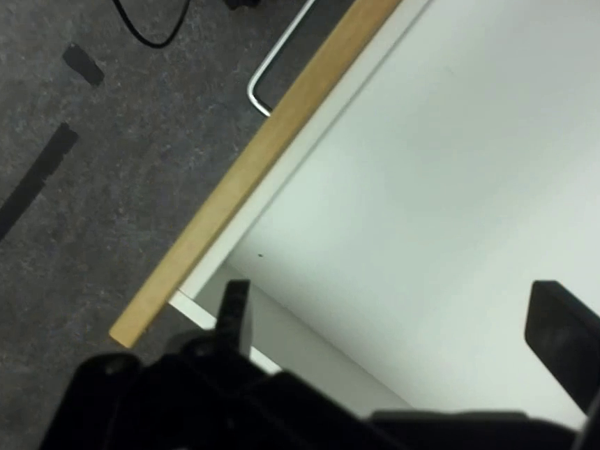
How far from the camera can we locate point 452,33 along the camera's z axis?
1.281 feet

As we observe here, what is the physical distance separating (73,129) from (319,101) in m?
1.065

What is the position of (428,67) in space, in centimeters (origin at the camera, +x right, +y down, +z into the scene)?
(9.8, -12.1, 39.8)

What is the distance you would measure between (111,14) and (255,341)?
98.8 cm

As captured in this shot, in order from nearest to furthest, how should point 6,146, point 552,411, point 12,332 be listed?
point 552,411 → point 6,146 → point 12,332

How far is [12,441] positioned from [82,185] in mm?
851

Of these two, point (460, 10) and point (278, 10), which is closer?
point (460, 10)

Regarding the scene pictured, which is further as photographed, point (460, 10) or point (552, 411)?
point (552, 411)

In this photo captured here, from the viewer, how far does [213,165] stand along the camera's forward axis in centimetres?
118.9

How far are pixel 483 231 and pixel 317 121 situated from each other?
0.677 ft

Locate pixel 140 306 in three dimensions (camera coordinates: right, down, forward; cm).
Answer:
(-11.1, 5.7, 35.3)

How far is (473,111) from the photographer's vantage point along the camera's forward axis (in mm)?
406

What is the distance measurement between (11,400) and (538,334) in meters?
1.650

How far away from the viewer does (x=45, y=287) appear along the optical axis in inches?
52.35

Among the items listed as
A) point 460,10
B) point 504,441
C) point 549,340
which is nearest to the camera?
point 504,441

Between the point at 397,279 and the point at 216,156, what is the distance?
0.806m

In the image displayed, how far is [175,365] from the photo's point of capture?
111 mm

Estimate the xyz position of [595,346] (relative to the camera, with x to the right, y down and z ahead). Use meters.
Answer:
(0.072, 0.030, 0.127)

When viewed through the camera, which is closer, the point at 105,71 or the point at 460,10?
the point at 460,10

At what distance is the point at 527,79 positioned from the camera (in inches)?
15.62

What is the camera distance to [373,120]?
41.3 centimetres

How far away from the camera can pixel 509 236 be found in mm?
435

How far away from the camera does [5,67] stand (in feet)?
3.838
